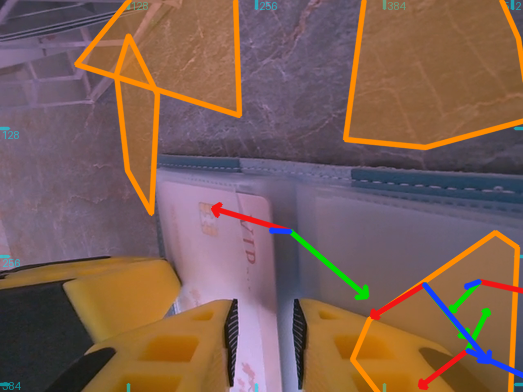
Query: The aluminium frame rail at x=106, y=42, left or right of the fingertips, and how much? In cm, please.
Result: Best guess: 6.3 cm to the left.
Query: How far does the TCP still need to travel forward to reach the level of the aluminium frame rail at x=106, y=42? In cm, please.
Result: That'd be 7.0 cm.
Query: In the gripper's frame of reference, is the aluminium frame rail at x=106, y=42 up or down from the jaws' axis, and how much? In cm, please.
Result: Shift 7.1 cm up to line up.
